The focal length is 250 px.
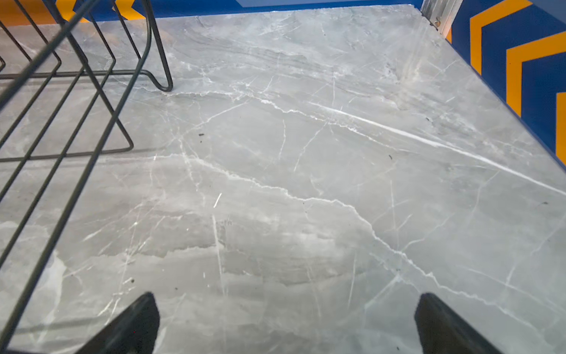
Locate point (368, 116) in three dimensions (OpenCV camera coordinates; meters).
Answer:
(0.082, -0.055, 0.240)

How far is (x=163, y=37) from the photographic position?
327 mm

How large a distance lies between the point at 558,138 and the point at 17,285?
47.5 centimetres

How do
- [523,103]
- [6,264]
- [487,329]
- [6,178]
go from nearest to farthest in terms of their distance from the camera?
[487,329] → [6,264] → [6,178] → [523,103]

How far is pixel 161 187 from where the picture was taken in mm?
201

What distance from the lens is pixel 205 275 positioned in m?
0.165

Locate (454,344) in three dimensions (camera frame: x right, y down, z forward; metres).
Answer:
(0.051, 0.046, 0.077)

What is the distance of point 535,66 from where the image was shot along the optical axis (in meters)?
0.272

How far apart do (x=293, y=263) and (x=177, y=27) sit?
1.099 feet

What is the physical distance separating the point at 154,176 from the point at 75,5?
0.345 metres

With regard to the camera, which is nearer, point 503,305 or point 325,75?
point 503,305

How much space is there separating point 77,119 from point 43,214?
0.096 m

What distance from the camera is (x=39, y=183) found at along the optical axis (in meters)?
0.206

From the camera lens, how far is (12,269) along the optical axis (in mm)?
170

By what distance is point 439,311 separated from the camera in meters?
0.084

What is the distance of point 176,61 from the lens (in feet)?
0.968

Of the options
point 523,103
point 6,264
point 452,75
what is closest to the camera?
point 6,264

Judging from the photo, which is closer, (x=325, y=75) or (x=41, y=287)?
(x=41, y=287)

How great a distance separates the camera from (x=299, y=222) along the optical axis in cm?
18.2

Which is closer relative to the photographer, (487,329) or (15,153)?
(487,329)

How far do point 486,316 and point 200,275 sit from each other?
0.559ft

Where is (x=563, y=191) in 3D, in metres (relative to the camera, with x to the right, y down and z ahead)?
(0.216, 0.010, 0.190)

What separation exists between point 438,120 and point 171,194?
0.798 feet
